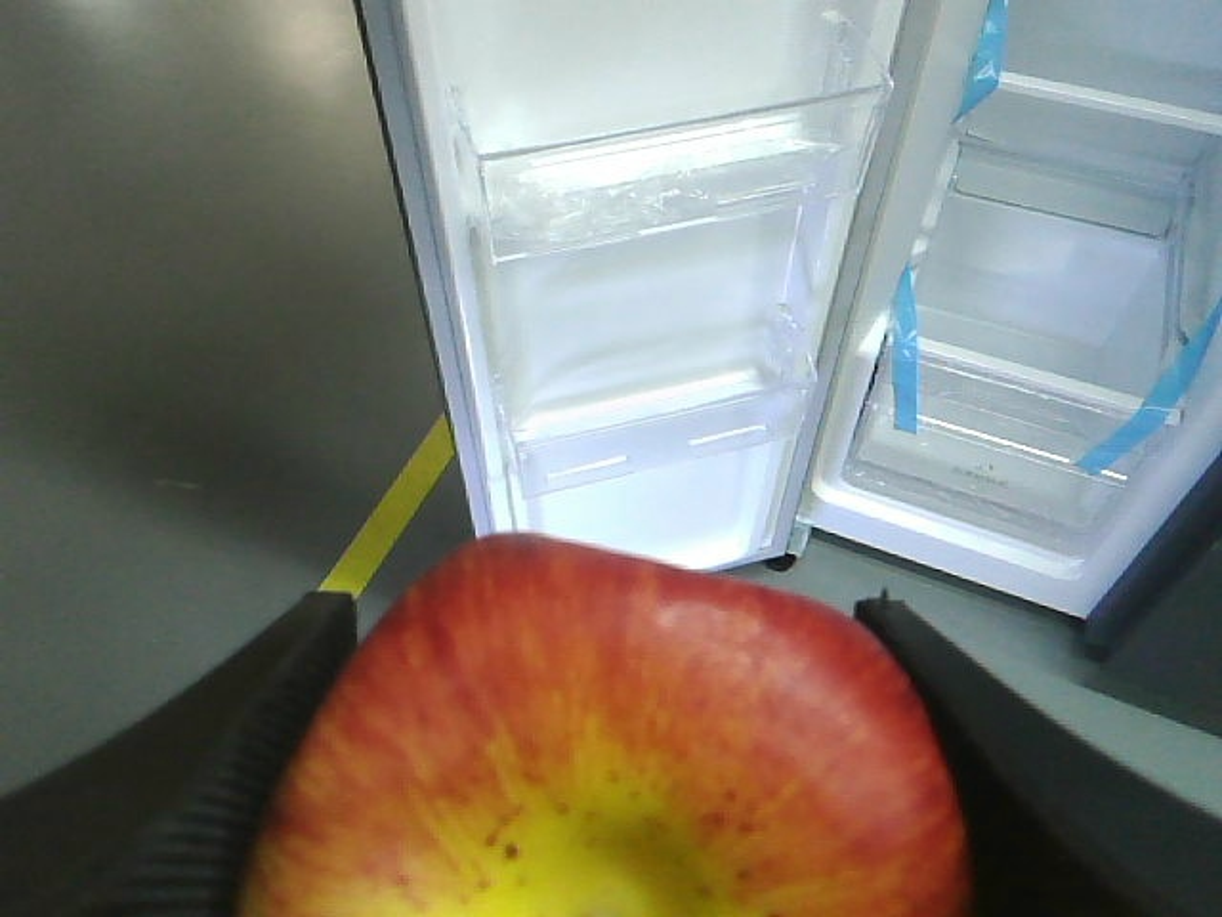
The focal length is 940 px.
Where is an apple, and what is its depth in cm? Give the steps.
Position in the image: (575, 730)
Opposite edges: (312, 725), (928, 725)
Span in pixels = 928 - 312 = 616 px
True span: about 5.8 cm
Distance from the camera = focal length * true span / span in pixels = 940 * 5.8 / 616 = 8.9 cm
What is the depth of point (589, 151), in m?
0.59
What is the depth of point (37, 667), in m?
1.20
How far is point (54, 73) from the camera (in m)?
2.11
